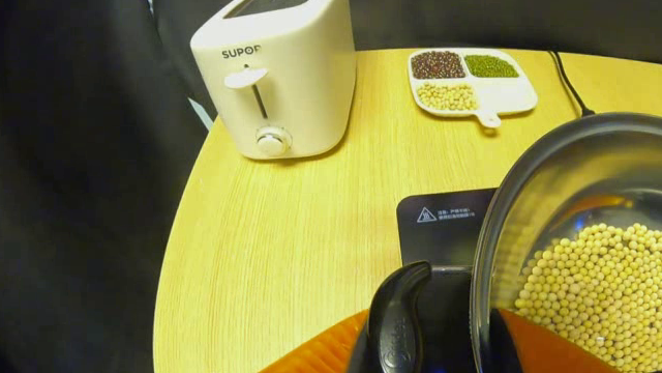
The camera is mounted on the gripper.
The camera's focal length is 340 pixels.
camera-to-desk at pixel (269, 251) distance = 28.5 centimeters
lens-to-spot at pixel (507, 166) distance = 29.0 centimeters
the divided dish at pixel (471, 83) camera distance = 35.9 centimeters
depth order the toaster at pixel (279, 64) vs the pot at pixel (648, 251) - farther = the toaster
